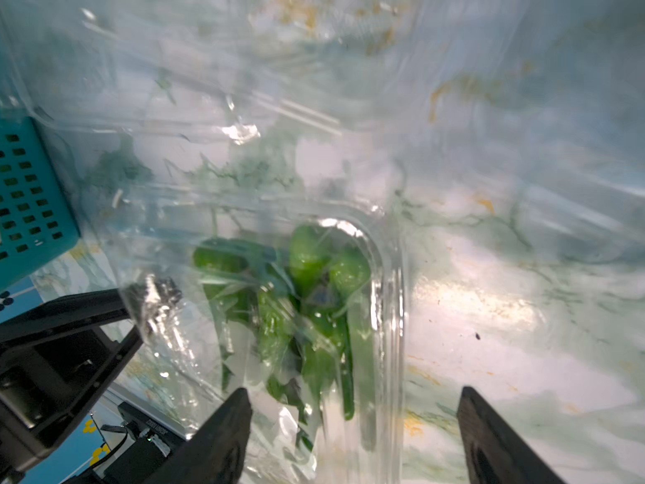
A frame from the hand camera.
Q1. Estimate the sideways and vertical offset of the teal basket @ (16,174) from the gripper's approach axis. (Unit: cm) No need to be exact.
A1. Left 28 centimeters, up 3 centimeters

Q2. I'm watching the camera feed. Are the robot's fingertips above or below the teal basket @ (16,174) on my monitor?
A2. Below

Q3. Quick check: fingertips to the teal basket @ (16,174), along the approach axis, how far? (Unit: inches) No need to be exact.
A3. 7 inches

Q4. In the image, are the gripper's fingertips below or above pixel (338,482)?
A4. Above

